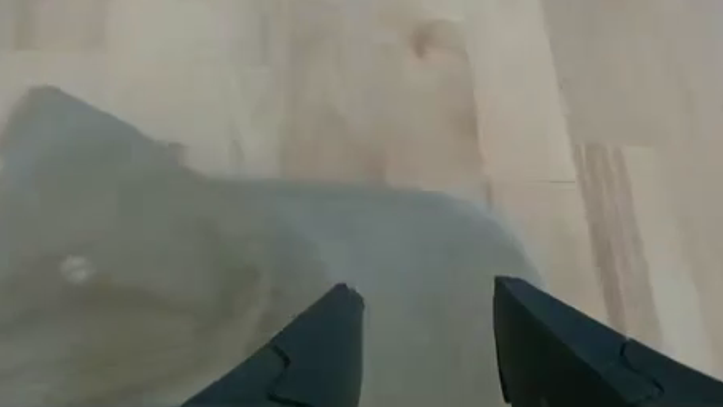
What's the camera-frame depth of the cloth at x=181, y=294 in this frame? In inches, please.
8.5 inches

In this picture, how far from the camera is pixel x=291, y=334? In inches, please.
3.1 inches

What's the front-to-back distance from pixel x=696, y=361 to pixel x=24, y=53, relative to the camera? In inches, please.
1.4 inches

